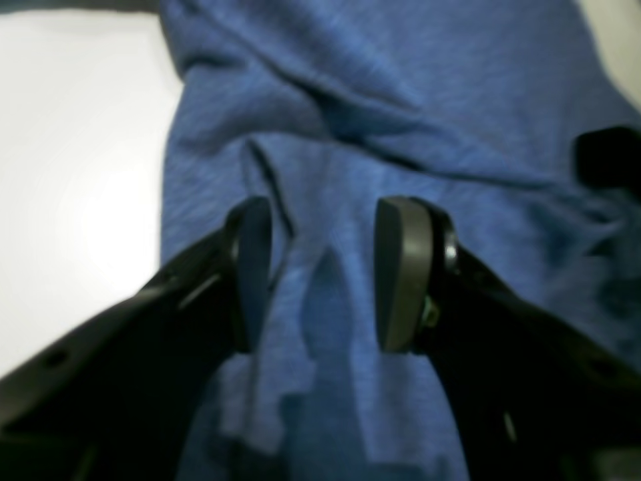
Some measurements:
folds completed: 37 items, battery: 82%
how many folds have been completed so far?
37 items have been folded so far.

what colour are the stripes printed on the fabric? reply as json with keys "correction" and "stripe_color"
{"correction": "the fabric has no printed stripes, it's plain blue", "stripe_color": null}

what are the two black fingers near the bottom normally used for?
gripping and picking things up

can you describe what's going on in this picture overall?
a crumpled blue cloth fills most of the view, with folds running across it and a white surface showing on the left. two black gripper fingers reach in from the bottom, just over the fabric. there's also something dark and blurry at the right edge.

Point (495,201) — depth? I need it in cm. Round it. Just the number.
23

